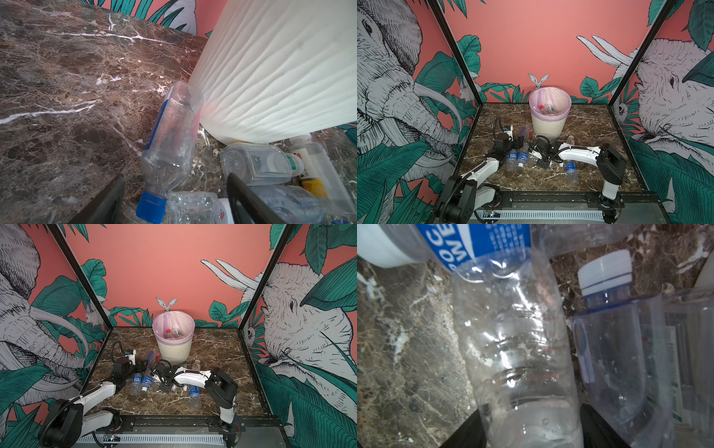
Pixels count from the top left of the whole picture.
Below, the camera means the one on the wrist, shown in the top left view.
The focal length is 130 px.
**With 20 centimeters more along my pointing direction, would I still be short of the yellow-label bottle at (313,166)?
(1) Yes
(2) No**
2

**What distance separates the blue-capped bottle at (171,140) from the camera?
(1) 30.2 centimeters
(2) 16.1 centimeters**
2

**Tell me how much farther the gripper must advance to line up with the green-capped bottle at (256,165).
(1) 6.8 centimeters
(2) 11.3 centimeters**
1

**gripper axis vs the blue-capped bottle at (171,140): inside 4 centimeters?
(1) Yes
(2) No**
1

